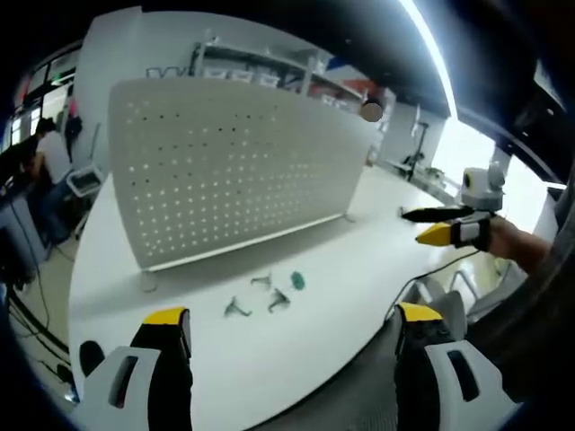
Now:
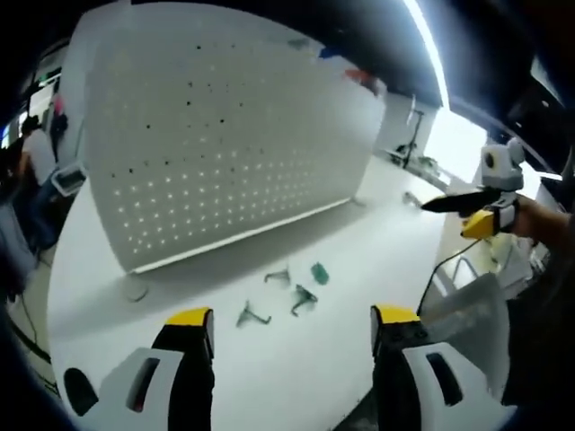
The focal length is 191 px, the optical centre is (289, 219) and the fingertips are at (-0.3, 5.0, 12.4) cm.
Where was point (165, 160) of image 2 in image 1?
[176, 175]
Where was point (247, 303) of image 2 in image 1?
[233, 298]
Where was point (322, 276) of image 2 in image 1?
[299, 282]
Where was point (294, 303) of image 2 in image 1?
[271, 302]
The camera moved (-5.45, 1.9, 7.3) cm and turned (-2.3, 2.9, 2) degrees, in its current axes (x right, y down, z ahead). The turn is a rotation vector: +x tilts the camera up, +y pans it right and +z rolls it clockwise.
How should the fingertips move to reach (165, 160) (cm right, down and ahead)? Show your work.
Same point in image 1: (176, 175)
Lens distortion: too large to triangulate
Estimated depth ~ 20.2 cm
Right of the camera ~ -16.2 cm
Down from the camera ~ -7.7 cm
Offset = (right, down, depth) - fingertips = (-16.2, -7.7, 20.2) - (-0.3, 5.0, 12.4) = (-15.9, -12.7, 7.8) cm
Between the fingers? no
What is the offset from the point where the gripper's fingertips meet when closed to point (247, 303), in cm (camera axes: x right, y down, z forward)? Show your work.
Same point in image 1: (233, 298)
Lens distortion: too large to triangulate
Estimated depth ~ 26.6 cm
Right of the camera ~ -6.5 cm
Down from the camera ~ 12.7 cm
Offset = (right, down, depth) - fingertips = (-6.5, 12.7, 26.6) - (-0.3, 5.0, 12.4) = (-6.2, 7.7, 14.2) cm
Between the fingers? no
